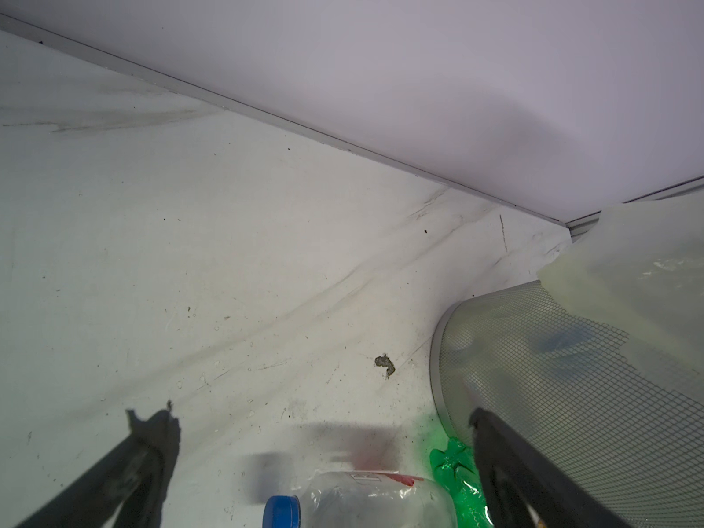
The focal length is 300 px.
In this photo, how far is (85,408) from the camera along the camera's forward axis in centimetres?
21.0

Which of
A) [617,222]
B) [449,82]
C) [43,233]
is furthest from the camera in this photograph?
[449,82]

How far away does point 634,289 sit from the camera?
0.228 metres

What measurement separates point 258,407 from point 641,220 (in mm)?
348

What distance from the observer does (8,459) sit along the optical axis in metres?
0.183

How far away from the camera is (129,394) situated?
0.226 metres

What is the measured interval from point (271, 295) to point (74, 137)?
22.2 cm

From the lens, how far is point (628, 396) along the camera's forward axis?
241 mm

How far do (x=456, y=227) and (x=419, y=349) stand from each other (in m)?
0.214

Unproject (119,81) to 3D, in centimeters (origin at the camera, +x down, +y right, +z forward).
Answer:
(-17.1, -23.3, 27.6)

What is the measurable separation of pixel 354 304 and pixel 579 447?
238mm

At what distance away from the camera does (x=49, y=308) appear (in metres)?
0.211

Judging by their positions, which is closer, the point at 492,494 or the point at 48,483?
the point at 492,494

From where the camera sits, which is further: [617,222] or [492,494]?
[617,222]

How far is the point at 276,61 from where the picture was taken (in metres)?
0.325

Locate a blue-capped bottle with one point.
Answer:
[369,503]

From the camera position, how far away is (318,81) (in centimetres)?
35.2

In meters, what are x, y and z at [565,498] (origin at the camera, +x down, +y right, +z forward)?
(0.046, 0.044, 0.067)
